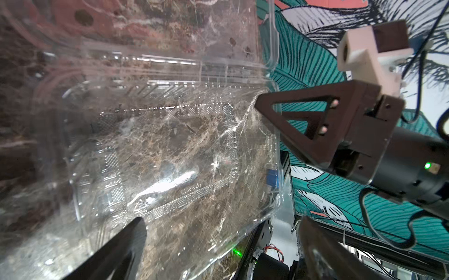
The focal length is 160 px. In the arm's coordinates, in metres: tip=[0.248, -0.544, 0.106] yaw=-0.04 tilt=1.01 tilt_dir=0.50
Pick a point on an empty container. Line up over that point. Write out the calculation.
Empty container: pixel (170, 145)
Spot straight below the gripper: (146, 192)
Offset right in the picture ≈ 0.024 m
Offset up in the picture ≈ 0.039 m
Picture right, in the arm's axes = (cos(yaw), sin(yaw)) = (cos(-0.04), sin(-0.04)) = (0.999, -0.040)
Picture up, in the arm's axes = (-sin(yaw), cos(yaw)) = (0.040, 0.999)
Move = offset right × picture right + offset up × picture up = 0.024 × (0.999, -0.040) + 0.039 × (0.040, 0.999) = (0.026, 0.038) m
Goal = tip + move = (0.248, -0.544) + (0.026, 0.038) = (0.274, -0.506) m
Distance to move = √(0.026² + 0.038²) = 0.046 m
Lined up already (within 0.02 m)? 0.046 ≥ 0.02, so no
